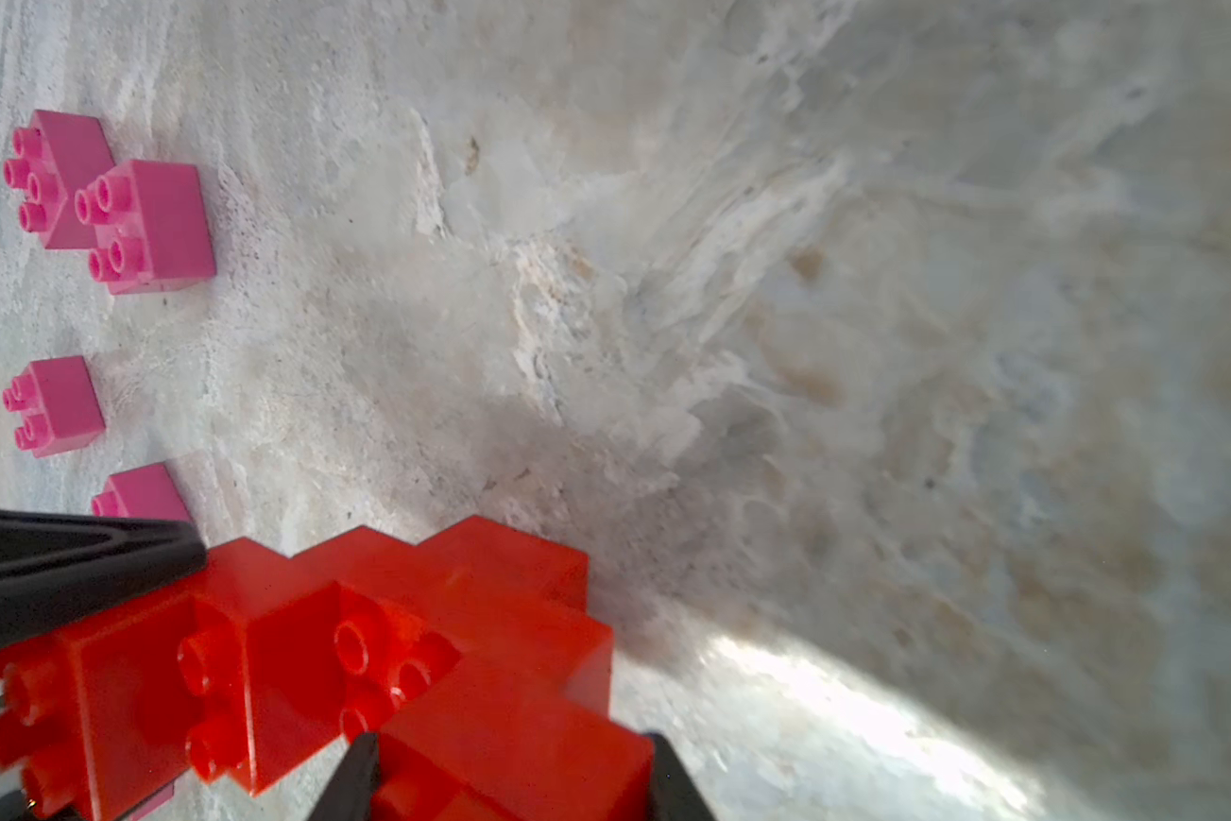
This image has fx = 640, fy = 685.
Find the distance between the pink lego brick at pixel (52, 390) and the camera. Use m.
0.257
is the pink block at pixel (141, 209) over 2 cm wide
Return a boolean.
true
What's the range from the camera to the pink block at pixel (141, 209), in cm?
17.8
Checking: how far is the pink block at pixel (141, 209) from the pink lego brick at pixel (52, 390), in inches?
4.9
